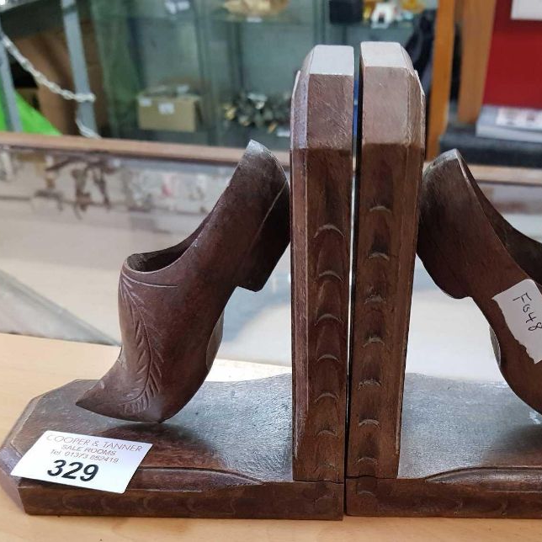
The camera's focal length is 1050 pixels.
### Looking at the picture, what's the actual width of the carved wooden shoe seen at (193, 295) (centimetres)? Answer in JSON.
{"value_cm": 4.1}

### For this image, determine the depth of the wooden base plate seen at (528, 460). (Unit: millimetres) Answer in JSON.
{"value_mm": 421}

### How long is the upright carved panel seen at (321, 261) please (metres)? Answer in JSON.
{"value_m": 0.153}

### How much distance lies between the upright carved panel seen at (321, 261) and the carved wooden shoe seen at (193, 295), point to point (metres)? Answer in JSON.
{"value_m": 0.060}

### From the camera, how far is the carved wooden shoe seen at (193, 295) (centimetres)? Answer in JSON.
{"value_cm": 39.9}

